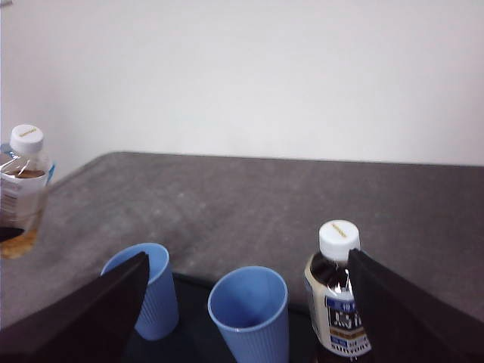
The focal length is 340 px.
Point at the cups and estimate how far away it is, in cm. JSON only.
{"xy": [250, 313], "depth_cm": 40.4}
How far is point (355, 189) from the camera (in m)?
0.669
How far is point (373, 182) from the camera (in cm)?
67.8
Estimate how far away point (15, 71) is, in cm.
104.4
